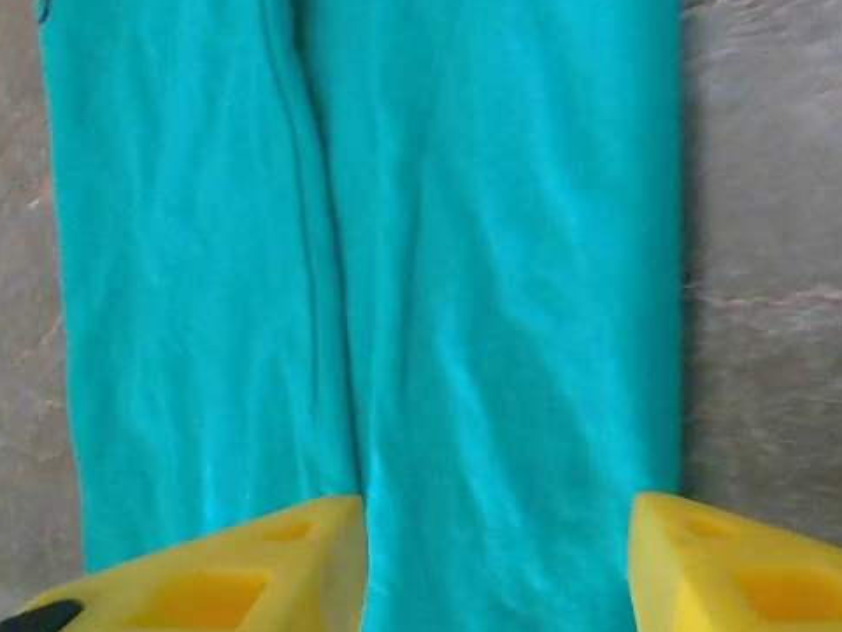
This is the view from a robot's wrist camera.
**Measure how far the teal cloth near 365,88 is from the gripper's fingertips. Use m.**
0.104 metres

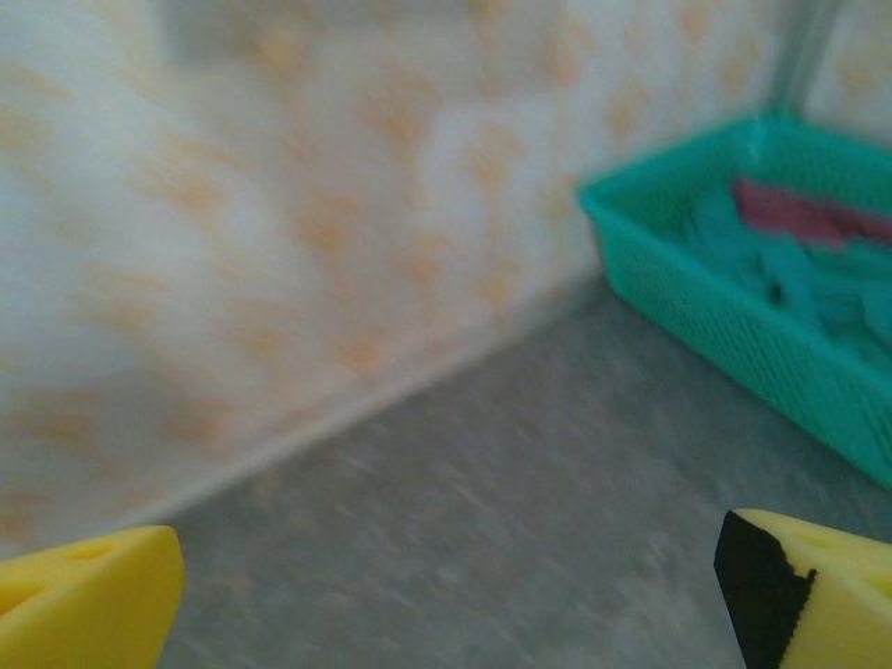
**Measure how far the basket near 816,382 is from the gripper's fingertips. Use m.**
0.342 metres

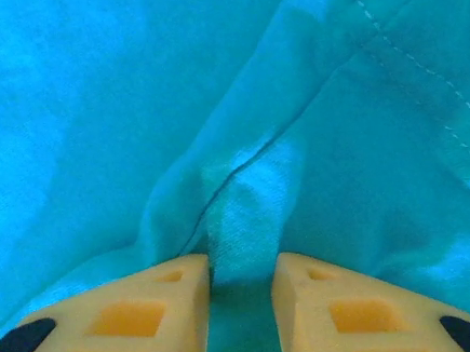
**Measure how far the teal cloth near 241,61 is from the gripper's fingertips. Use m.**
0.047 metres

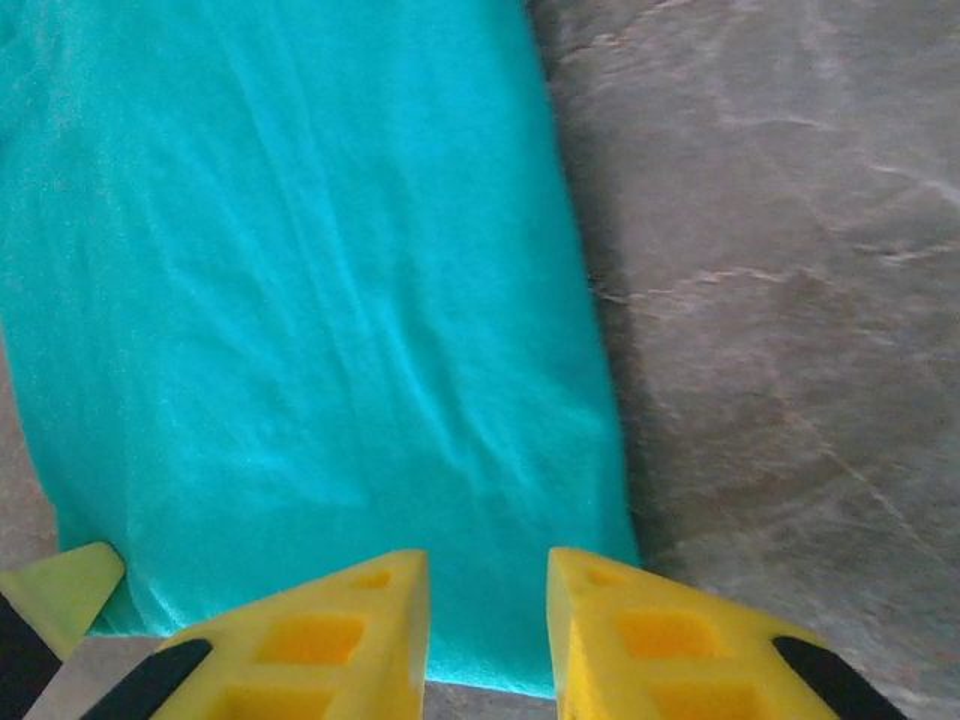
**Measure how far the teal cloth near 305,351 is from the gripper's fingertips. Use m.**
0.088 metres

